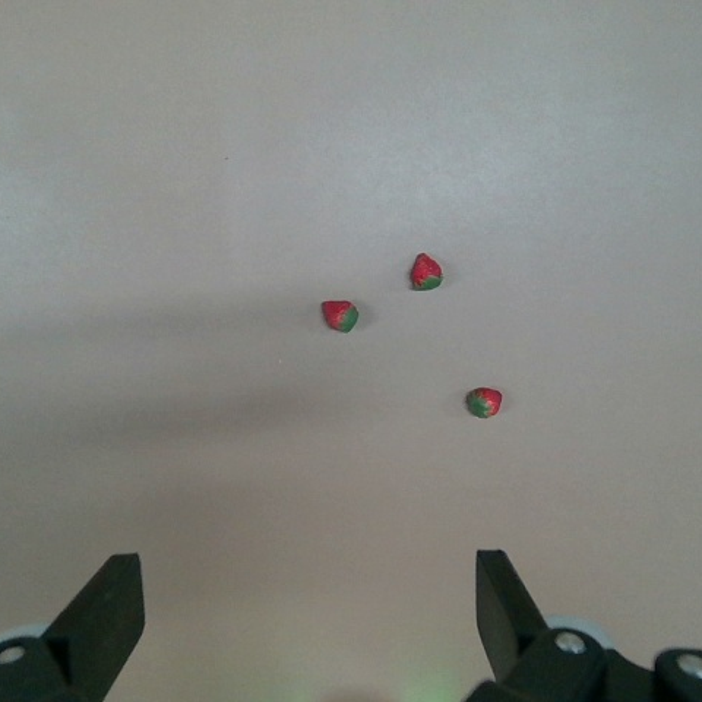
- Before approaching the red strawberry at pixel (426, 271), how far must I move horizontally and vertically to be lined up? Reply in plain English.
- 9.5 cm to the right and 9.4 cm up in the end effector's frame.
